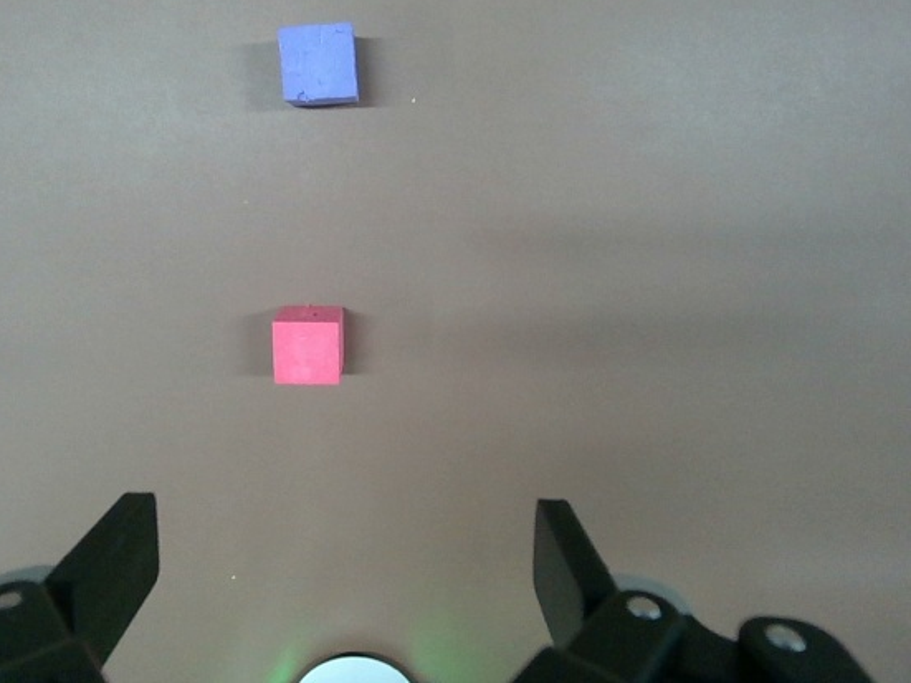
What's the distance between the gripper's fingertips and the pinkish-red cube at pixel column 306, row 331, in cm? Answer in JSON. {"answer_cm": 41.6}
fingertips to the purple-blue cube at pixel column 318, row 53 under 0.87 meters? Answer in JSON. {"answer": true}
